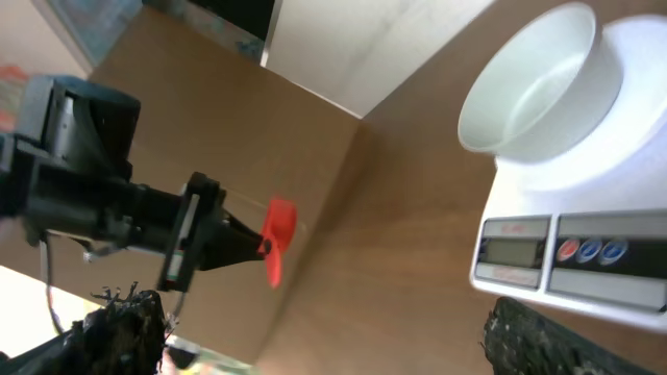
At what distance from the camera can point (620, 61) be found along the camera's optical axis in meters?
0.23

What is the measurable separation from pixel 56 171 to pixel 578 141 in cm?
38.3

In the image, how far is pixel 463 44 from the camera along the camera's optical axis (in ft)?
2.05

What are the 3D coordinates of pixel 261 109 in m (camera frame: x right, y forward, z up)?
(-0.216, 1.050, 0.239)

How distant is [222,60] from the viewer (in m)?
1.04

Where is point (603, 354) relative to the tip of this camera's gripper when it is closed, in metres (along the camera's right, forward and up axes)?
(0.051, -0.033, 0.004)

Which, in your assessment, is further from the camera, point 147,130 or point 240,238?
point 147,130

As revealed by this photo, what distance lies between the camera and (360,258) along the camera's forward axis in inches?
23.08

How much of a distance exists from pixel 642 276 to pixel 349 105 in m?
0.97

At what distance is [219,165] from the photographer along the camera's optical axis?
3.222ft

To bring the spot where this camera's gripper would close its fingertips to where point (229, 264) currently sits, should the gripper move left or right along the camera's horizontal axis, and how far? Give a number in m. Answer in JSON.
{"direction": "left", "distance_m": 0.093}

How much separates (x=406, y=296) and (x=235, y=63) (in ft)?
3.01

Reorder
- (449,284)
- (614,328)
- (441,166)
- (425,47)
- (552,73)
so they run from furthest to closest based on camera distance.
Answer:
(425,47) > (441,166) > (449,284) > (552,73) > (614,328)

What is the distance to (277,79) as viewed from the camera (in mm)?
1087

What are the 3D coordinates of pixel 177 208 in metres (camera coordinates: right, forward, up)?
(-0.134, 0.295, -0.019)

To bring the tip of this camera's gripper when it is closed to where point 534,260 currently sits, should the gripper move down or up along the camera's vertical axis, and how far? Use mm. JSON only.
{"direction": "down", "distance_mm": 20}

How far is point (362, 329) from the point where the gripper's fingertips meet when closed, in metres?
0.41

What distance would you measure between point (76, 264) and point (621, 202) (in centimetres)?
106.1

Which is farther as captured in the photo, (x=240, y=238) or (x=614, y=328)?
(x=240, y=238)

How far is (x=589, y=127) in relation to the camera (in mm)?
222

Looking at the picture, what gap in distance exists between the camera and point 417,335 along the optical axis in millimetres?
356

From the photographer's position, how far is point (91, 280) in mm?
849

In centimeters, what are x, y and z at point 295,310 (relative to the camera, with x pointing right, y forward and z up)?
(-8.1, 78.2, -28.7)

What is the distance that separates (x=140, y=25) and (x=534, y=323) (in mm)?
1213

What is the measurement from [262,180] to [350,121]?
35.9cm

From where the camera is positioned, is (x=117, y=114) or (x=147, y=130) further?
(x=147, y=130)

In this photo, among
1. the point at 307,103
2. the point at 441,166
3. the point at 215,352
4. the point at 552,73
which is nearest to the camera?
the point at 552,73
